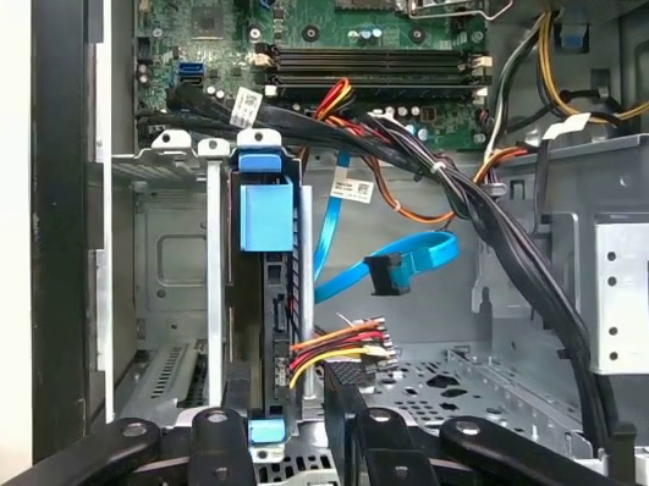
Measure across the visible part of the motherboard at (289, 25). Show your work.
Physical size ≈ 24.4 cm
Edge pixels: (136, 25), (485, 25)
Size in pixels = 485 − 136 = 349 px
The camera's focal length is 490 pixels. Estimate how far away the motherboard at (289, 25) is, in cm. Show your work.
Depth = focal length × physical size / size in pixels = 490 × 24.4 / 349 = 34.3 cm
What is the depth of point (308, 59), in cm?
32.7
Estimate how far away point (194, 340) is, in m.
0.336
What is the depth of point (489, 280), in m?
0.295
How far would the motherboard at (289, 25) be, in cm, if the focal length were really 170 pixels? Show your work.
Depth = focal length × physical size / size in pixels = 170 × 24.4 / 349 = 11.9 cm
